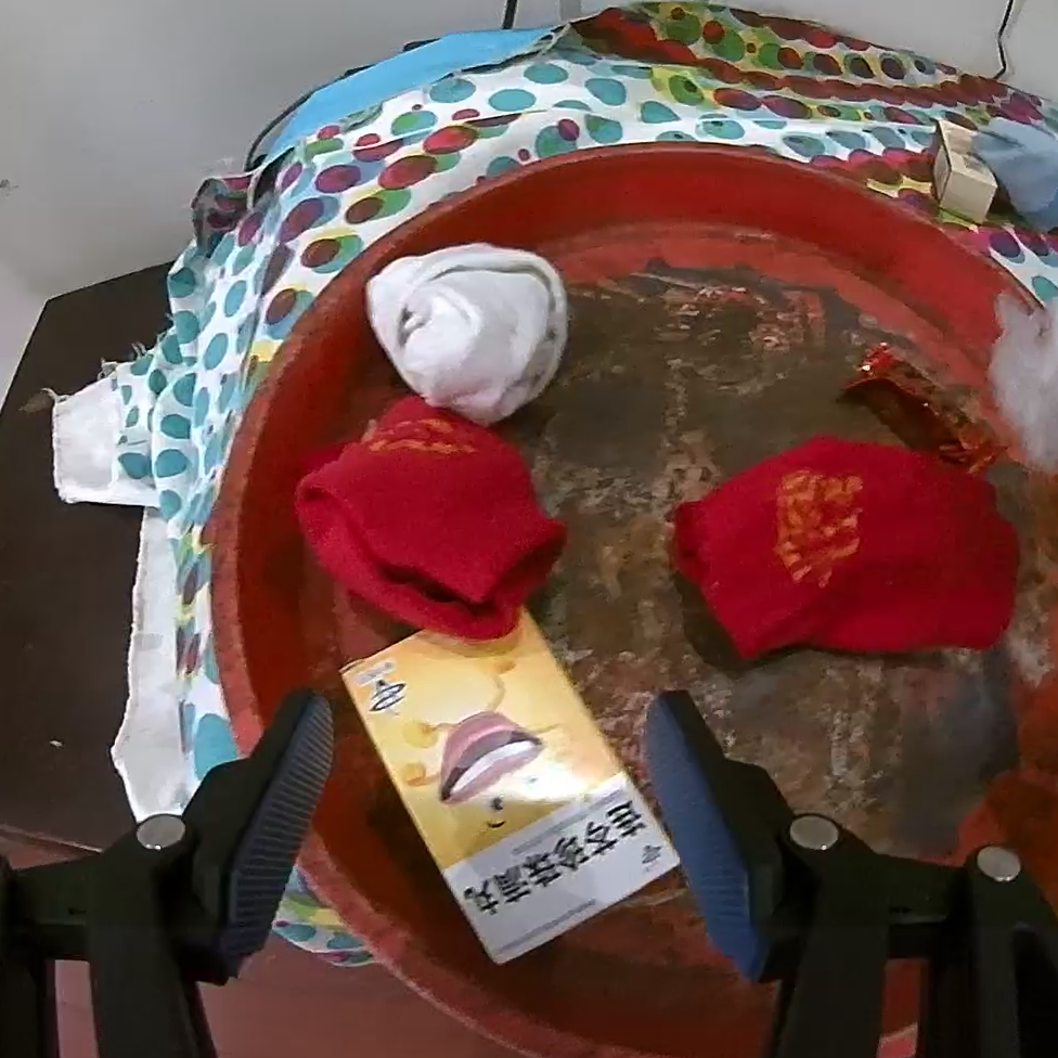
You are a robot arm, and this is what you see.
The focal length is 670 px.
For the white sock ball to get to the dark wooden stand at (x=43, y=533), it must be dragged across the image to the left.
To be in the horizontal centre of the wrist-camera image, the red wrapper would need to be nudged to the left.
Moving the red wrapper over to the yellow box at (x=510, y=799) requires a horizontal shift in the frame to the left.
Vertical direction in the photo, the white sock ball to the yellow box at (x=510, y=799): down.
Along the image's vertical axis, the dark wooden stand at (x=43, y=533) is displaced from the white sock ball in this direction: down.
